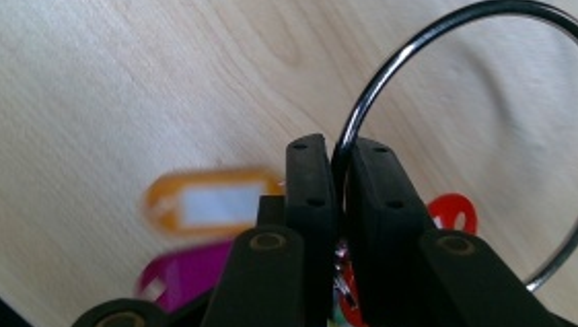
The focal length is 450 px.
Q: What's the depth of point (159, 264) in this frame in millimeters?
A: 158 millimetres.
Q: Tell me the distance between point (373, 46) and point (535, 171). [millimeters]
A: 72 millimetres.
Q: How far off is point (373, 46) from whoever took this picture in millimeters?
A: 139 millimetres.
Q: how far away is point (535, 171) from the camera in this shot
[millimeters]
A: 151 millimetres.
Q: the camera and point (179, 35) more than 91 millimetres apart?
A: Yes.
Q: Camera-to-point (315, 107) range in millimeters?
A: 144 millimetres.
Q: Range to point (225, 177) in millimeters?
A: 150 millimetres.
